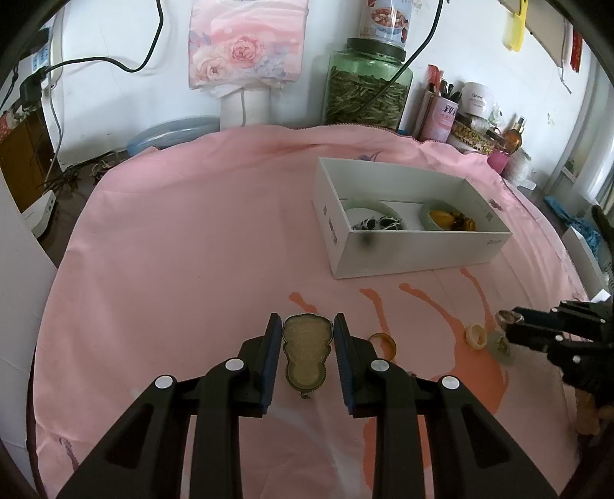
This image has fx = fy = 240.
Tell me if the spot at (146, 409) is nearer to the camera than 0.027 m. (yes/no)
no
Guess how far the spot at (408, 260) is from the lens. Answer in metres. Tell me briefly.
Depth: 0.165 m.
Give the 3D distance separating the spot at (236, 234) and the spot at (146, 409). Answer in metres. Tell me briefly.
I get 0.148 m.
